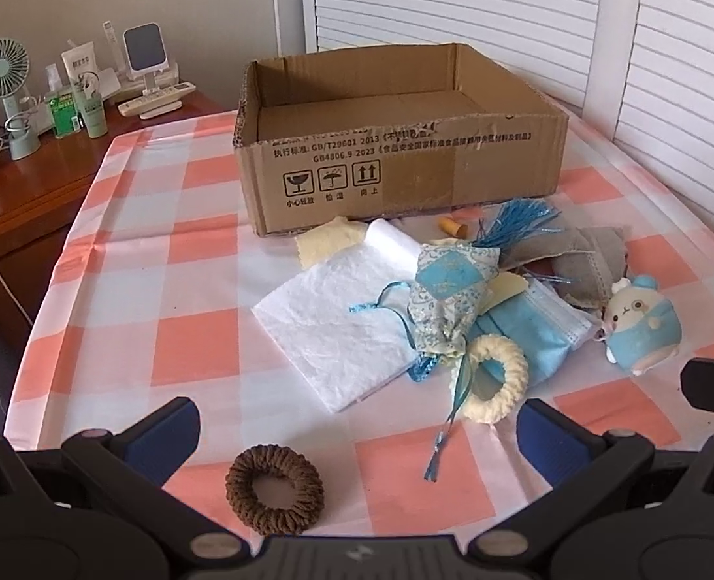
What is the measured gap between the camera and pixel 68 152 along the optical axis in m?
0.657

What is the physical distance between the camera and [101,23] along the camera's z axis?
0.791m

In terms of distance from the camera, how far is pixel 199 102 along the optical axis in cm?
75.6

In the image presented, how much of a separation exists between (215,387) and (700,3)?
1.859ft

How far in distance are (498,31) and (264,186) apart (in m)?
0.516

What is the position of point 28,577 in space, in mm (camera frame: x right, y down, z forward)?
(-43, 37, 44)

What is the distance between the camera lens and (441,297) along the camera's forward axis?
0.847ft

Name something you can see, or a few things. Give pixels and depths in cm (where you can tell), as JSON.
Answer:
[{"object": "open cardboard box", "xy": [403, 142], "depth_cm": 33.0}, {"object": "desk", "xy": [181, 299], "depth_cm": 32.1}, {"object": "brown hair scrunchie", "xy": [274, 496], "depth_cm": 21.2}, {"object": "blue tassel", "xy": [519, 221], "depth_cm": 33.3}, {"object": "patterned blue drawstring pouch", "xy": [446, 299], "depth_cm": 25.7}, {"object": "cream knitted ring", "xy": [496, 377]}]

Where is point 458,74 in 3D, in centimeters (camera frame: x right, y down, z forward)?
(12.3, -26.1, 54.2)

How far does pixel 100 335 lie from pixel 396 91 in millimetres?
430

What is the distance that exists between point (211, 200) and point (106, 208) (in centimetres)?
10.3

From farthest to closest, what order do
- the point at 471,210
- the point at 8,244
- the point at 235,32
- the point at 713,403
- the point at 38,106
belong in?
the point at 235,32 → the point at 38,106 → the point at 8,244 → the point at 471,210 → the point at 713,403

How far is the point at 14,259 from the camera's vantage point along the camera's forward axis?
1.883ft

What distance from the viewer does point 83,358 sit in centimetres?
28.1

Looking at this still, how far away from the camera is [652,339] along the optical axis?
23.0cm

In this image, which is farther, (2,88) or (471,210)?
(2,88)

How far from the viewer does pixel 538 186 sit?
37.7 cm
